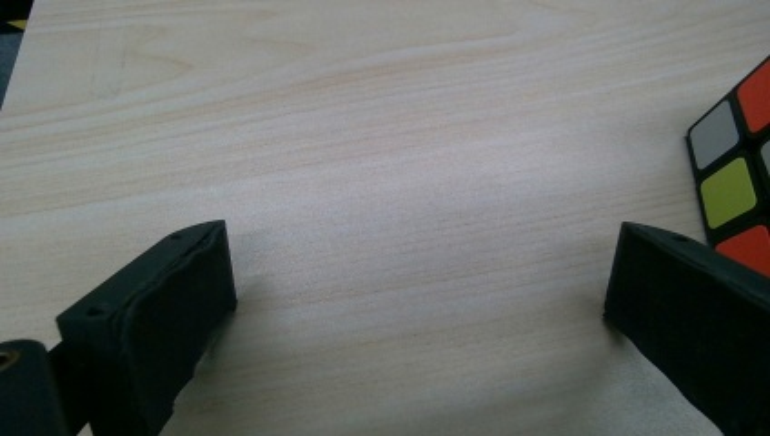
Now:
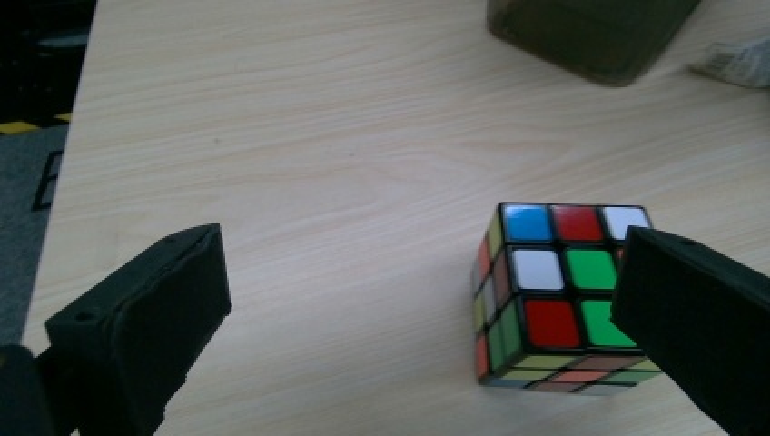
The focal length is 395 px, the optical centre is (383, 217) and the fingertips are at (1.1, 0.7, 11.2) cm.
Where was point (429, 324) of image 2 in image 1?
[621, 211]
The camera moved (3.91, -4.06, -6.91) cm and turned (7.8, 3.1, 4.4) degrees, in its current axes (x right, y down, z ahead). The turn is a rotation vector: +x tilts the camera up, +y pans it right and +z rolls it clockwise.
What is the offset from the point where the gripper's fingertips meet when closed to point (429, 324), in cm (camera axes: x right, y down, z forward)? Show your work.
Same point in image 1: (621, 211)
Lens distortion: small
Corrected for the turn = (621, 211) rotated by (-7.8, -3.1, -4.4) degrees = (595, 247)
Parallax in x = 595 - 429 = 166 px
Pixels from centre = 595 - 383 = 212 px
Depth = (focal length * move right - pixels from centre * move ahead) / parallax = (395 * 3.91 - 212 * (-6.91)) / 166 = (1544.45 - (-1464.92)) / 166 = 3009.37 / 166 = 18.1 cm
Right of the camera = (x - centre x) * depth / focal length = (429 - 383) * 18.1 / 395 = 2.1 cm
Down from the camera = (y - centre y) * depth / focal length = (324 - 217) * 18.1 / 395 = 4.9 cm
From the fingertips = (right, down, depth) - fingertips = (2.1, 4.9, 18.1) - (1.1, 0.7, 11.2) = (1.0, 4.2, 6.9) cm
Would closing now pinch that exact spot? no
